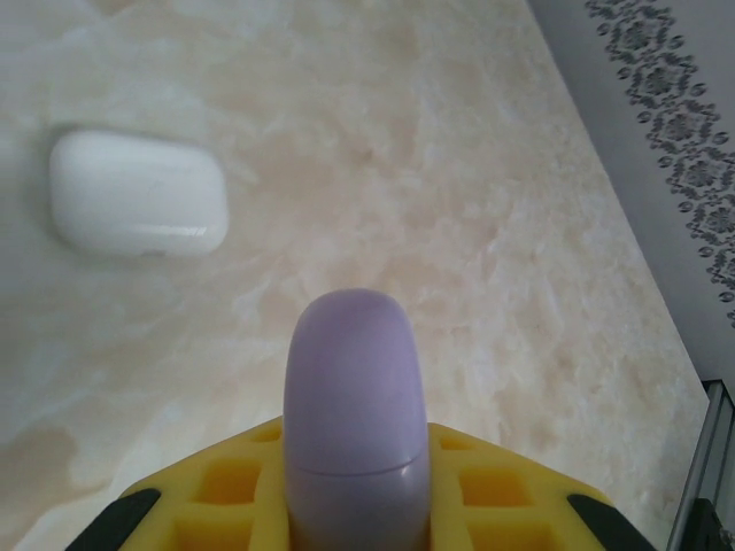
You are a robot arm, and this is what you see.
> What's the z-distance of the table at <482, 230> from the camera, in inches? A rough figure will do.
13 in
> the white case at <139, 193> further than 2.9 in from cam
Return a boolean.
true
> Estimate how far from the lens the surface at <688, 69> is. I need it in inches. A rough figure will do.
20 in
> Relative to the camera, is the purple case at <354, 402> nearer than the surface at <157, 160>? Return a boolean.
true
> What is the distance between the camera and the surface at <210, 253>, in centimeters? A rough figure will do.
19 cm
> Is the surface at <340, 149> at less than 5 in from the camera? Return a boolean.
false
